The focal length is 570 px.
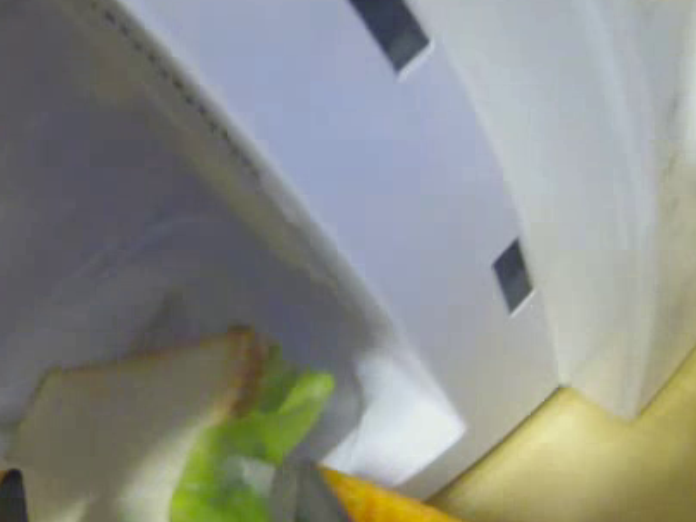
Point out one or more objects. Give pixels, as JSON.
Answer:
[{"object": "microwave oven", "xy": [7, 133]}]

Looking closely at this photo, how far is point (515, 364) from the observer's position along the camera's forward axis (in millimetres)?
177

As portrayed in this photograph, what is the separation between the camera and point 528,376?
188 millimetres

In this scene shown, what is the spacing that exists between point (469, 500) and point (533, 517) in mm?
29

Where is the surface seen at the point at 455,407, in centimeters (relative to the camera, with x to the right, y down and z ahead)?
(3.8, 5.2, 17.3)

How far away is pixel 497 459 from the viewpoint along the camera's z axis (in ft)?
0.677

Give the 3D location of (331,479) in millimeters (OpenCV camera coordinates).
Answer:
(0, 63, 133)

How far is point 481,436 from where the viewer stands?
0.192 meters

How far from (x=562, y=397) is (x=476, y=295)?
104 mm

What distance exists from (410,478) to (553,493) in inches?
2.49

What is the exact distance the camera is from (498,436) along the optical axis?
203 mm

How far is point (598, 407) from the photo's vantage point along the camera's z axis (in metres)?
0.200

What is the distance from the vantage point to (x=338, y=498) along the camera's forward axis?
123 mm

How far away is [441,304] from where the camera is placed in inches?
5.48

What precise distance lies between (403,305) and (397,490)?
3.44 inches
